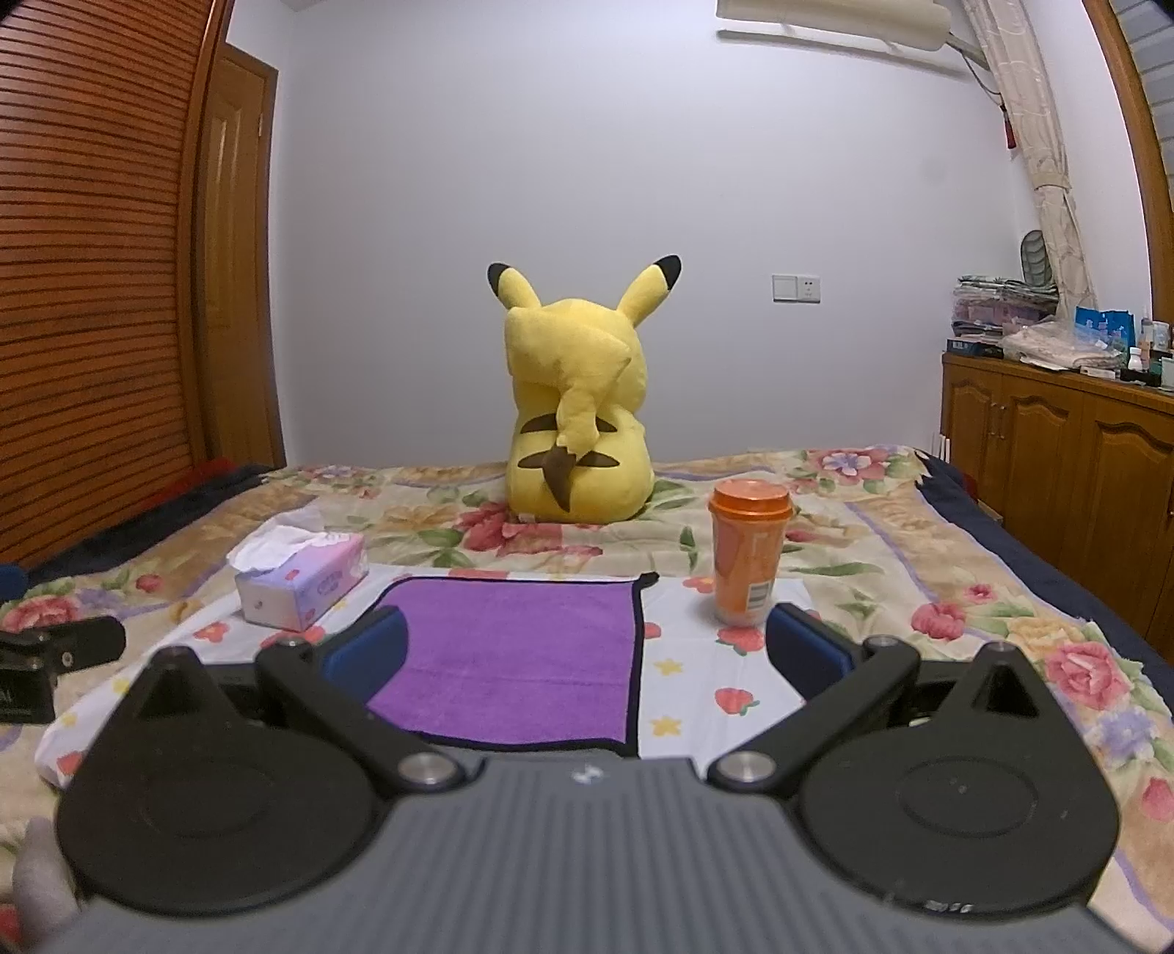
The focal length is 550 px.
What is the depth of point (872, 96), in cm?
141.5
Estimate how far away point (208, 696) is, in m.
0.063
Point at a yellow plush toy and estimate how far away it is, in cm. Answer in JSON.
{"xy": [580, 465], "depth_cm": 81.6}
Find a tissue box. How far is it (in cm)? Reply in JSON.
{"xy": [287, 597], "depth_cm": 48.7}
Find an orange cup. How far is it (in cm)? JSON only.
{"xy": [752, 511], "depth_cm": 47.4}
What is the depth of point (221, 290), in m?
1.529
